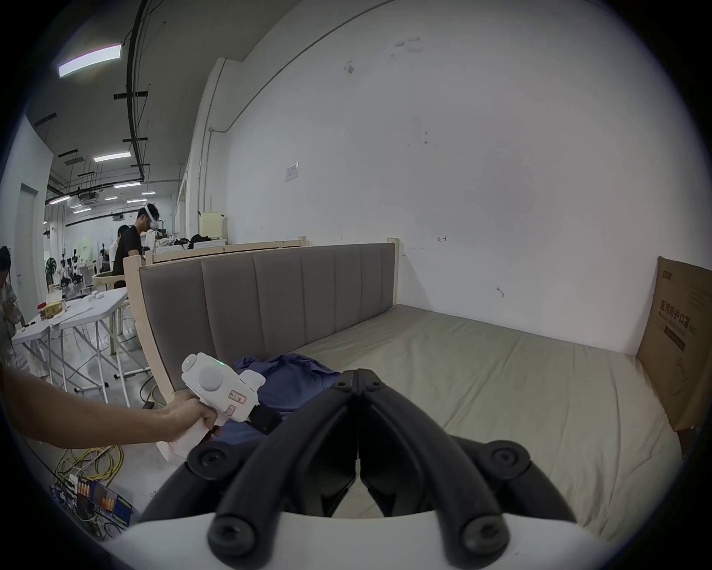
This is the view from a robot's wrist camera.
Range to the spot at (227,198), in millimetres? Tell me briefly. From the lens, the spot at (227,198) is about 3107 millimetres away.
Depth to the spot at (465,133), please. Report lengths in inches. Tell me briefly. The spot at (465,133) appears at a camera distance of 31.4 inches.
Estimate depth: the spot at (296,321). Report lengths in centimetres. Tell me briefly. The spot at (296,321) sits 71.0 centimetres from the camera.
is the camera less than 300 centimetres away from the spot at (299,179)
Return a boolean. True
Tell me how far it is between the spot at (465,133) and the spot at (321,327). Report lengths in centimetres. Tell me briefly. Going straight from the spot at (465,133) to the spot at (321,327) covers 116.9 centimetres.
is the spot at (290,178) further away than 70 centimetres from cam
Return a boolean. True
